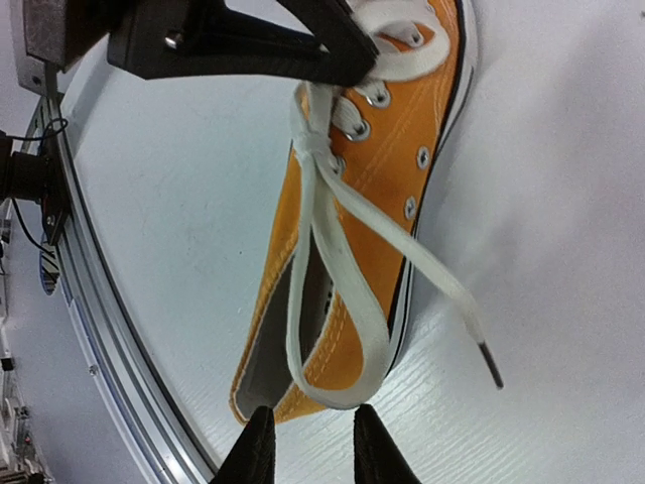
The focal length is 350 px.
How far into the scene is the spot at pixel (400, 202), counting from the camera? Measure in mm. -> 121 millimetres.
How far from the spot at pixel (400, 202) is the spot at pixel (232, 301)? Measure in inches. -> 5.5 inches.
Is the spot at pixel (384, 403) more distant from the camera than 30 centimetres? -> No.
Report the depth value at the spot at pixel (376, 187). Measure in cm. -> 11.6 centimetres.
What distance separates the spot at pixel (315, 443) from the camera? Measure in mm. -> 183 millimetres.
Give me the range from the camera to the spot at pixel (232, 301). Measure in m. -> 0.219 metres.
